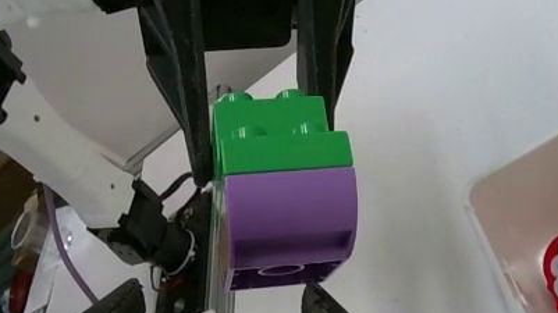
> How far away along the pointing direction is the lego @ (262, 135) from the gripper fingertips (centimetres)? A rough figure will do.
Roughly 3 cm.
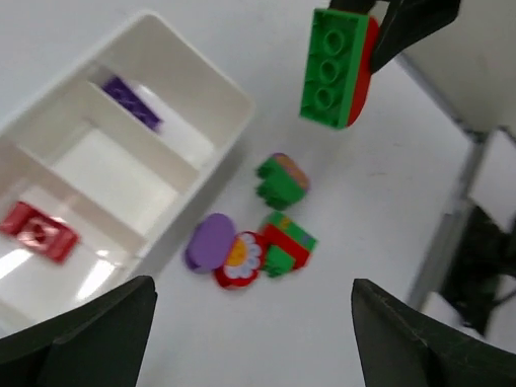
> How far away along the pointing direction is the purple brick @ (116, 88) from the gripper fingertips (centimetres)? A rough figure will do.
Roughly 30 cm.
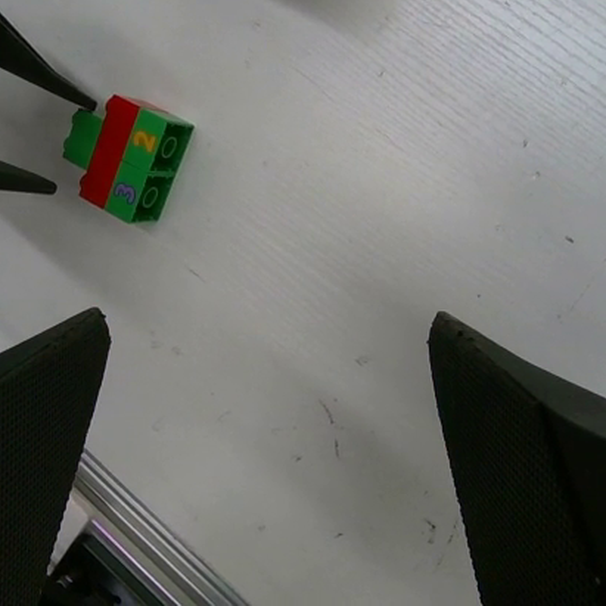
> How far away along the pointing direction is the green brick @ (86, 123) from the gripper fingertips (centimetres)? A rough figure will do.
Roughly 19 cm.
